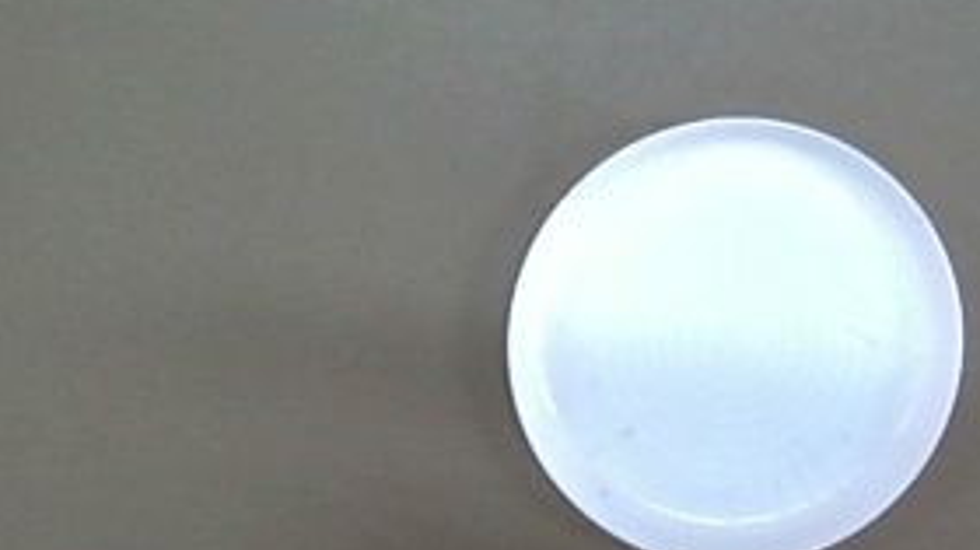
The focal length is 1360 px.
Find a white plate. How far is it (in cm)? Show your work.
Pixel: (733, 306)
Edges: (509, 343), (960, 343)
Size in pixels = 960 − 509 = 451 px
Real size ≈ 18.4 cm
Depth = focal length × real size / size in pixels = 1360 × 18.4 / 451 = 55.5 cm
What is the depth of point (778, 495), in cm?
57.6
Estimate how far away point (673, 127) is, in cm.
55.0
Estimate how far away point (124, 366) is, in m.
0.566
